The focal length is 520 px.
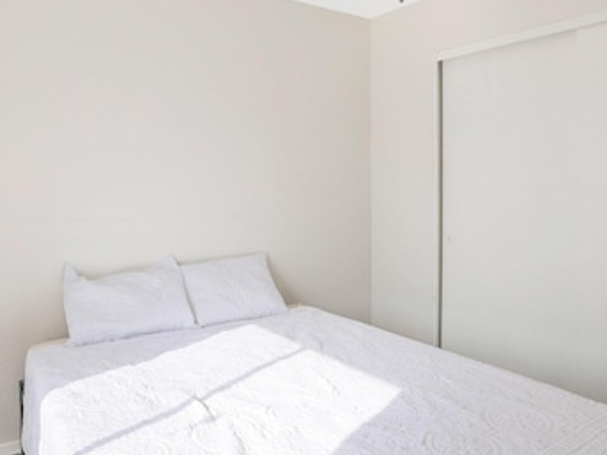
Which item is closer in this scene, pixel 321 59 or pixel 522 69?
pixel 522 69

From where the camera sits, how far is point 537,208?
2754 millimetres

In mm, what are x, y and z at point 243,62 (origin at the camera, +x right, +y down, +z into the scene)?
(-357, -981, 3066)

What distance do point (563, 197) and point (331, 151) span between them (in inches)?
57.4

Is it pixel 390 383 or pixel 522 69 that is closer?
pixel 390 383

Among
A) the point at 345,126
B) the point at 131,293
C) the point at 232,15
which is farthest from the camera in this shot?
the point at 345,126

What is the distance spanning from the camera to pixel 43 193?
2.46m

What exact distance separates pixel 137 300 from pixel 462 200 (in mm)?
1921

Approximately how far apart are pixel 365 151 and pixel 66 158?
196cm

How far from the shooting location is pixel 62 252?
8.31 feet

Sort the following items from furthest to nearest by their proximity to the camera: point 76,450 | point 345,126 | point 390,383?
point 345,126
point 390,383
point 76,450

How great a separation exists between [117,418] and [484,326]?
2.15 m

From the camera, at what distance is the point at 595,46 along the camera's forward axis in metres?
2.43

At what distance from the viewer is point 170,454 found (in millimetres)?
1445

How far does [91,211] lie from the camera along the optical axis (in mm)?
2593

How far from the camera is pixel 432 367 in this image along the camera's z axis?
2.07m

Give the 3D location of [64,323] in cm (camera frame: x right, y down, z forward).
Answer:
(-115, 46, 257)

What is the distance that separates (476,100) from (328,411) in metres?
2.09

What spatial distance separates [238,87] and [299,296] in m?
1.36

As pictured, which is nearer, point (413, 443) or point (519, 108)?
point (413, 443)

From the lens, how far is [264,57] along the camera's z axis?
315 cm

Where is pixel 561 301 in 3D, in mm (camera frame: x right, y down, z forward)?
(1308, 371, 2679)

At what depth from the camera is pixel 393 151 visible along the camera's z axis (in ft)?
11.5
